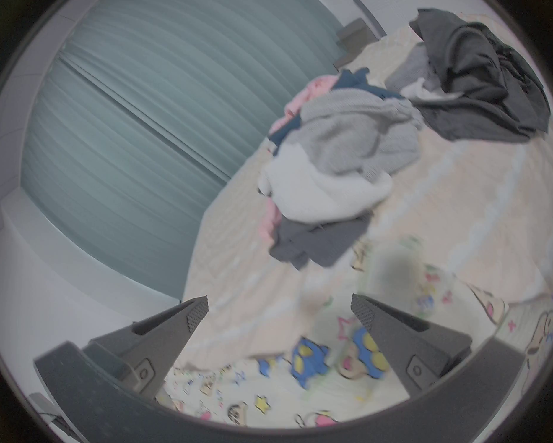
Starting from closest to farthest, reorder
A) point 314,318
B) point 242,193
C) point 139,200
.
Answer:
1. point 314,318
2. point 242,193
3. point 139,200

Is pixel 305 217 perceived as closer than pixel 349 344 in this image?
No

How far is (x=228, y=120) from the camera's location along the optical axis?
3.035ft

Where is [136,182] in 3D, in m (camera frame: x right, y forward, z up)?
(-1.111, 0.922, 0.306)

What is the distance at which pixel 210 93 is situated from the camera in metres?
0.784

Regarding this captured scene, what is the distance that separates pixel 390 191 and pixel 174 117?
1.245 m

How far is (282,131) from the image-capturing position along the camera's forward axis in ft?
0.818

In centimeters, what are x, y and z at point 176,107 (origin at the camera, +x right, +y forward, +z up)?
(-67.5, 75.9, 76.8)

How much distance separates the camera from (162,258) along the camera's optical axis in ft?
4.316

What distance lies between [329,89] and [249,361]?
435 millimetres

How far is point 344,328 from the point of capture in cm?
10.5

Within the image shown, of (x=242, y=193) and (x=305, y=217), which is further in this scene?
(x=242, y=193)

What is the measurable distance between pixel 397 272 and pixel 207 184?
1251 mm

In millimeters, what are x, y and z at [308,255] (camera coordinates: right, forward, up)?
(39, 177, -41)

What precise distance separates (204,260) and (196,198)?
832 mm

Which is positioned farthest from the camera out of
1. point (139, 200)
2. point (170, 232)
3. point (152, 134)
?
point (170, 232)

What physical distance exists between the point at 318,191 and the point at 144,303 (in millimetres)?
2079

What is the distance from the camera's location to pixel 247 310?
220mm

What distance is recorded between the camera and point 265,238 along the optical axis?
277mm

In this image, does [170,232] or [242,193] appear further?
[170,232]

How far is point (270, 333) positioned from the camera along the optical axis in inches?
6.57

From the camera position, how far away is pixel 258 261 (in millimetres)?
271

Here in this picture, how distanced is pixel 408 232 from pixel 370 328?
4.17 inches
